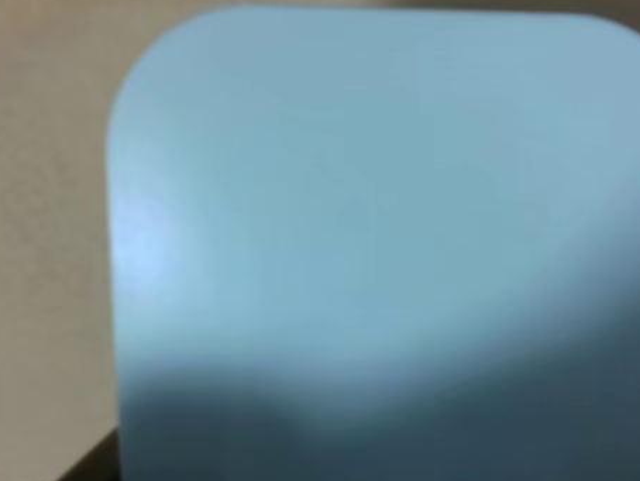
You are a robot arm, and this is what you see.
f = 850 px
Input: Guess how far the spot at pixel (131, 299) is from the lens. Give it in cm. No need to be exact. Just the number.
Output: 8
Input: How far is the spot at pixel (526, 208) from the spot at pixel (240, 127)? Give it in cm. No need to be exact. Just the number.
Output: 3
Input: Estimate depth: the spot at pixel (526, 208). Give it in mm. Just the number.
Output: 81
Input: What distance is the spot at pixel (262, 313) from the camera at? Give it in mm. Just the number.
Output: 84
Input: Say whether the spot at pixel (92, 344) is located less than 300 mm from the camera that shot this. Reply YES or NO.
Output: YES
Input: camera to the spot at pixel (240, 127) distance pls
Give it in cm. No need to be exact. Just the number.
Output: 8
